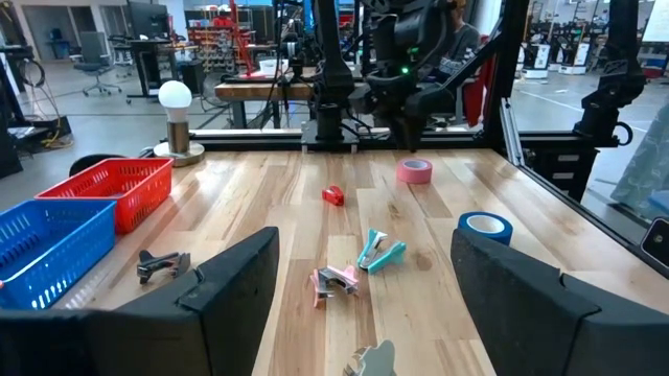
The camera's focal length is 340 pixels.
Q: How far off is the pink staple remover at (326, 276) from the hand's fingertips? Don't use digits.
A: twenty-five centimetres
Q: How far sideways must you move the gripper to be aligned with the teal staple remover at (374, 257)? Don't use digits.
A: three centimetres to the right
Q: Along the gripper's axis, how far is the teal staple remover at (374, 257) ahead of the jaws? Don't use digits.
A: twenty-five centimetres
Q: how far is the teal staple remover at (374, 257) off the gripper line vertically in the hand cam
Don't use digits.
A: fifteen centimetres down
